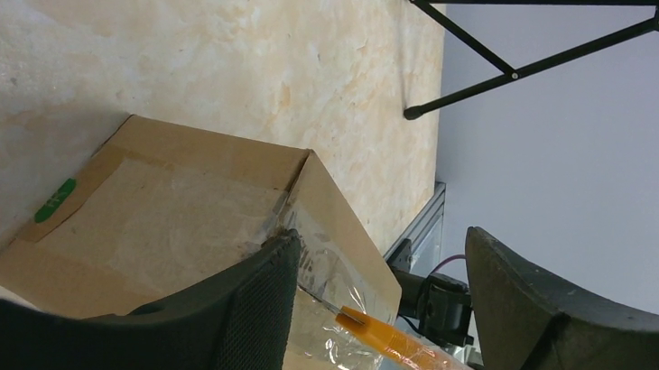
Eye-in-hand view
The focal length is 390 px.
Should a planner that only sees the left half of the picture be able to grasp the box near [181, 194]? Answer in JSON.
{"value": "yes"}
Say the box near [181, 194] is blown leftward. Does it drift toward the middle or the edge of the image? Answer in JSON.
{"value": "the edge"}
